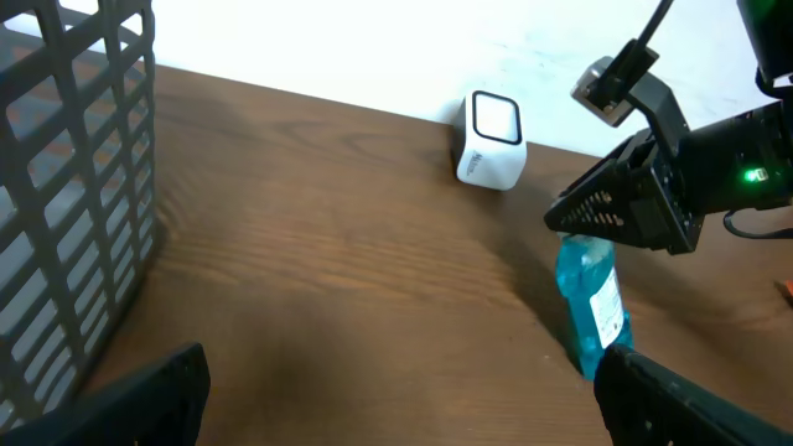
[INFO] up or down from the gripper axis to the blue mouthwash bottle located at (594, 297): down
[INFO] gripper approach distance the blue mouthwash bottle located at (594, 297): 20.6 centimeters
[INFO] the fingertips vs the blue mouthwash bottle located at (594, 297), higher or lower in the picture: lower
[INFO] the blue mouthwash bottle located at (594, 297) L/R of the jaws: right
